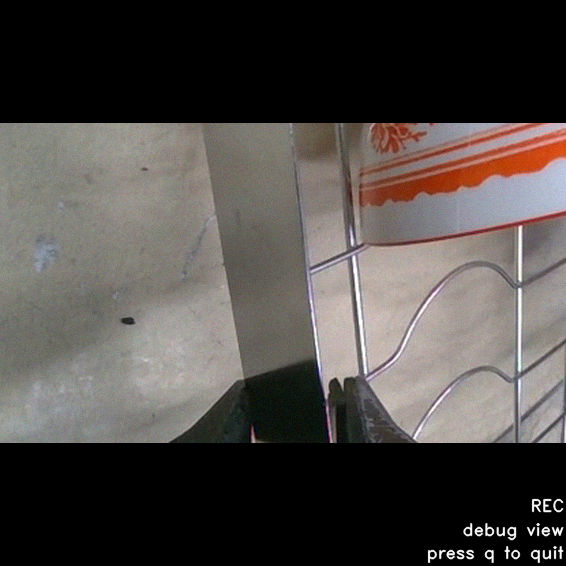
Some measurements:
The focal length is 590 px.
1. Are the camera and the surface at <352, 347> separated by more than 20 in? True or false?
false
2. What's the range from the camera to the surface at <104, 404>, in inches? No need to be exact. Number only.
7
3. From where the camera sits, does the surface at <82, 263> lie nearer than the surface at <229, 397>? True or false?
false
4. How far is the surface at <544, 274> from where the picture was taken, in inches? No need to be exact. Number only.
12
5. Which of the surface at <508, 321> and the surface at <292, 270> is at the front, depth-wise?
surface at <292, 270>
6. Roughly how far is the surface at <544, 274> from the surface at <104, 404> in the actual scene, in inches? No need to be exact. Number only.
10
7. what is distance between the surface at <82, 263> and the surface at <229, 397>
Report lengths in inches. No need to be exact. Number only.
2
